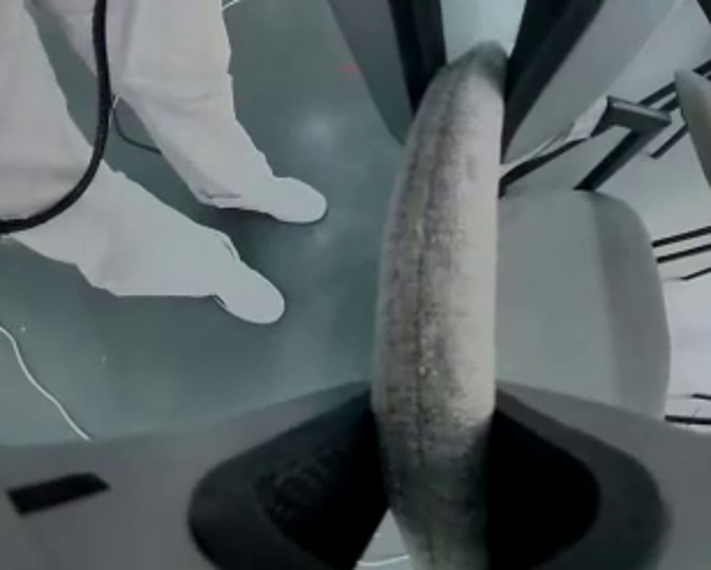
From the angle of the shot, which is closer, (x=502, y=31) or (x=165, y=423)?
(x=165, y=423)

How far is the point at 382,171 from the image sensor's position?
978 millimetres

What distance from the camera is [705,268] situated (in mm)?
1006

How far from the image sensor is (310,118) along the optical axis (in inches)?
38.88

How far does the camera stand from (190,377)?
877mm

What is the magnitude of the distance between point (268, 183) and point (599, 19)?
2.769 feet

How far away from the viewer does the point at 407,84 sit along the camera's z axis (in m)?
0.080

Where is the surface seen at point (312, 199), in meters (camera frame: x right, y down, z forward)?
(-0.116, -0.218, 0.900)

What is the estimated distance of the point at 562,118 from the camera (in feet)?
0.235

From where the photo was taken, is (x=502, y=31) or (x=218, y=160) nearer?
(x=218, y=160)

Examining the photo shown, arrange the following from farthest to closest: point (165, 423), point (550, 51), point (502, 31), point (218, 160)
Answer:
point (502, 31), point (165, 423), point (218, 160), point (550, 51)

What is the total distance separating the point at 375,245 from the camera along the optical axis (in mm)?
948

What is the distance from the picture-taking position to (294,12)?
1039 millimetres

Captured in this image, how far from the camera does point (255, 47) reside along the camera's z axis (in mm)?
1011

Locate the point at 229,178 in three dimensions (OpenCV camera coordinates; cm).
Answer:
(-27.3, -21.4, 71.8)

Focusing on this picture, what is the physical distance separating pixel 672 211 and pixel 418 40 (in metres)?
1.634

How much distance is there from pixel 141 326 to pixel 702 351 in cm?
190.7

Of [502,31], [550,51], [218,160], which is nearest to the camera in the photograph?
[550,51]

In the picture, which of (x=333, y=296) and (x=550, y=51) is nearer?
(x=550, y=51)

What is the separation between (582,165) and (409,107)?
1296mm

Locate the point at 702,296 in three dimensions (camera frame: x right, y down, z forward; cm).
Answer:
(140.6, 13.1, 101.2)

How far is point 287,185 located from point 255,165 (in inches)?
5.09

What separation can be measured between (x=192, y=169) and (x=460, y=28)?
115.8 cm
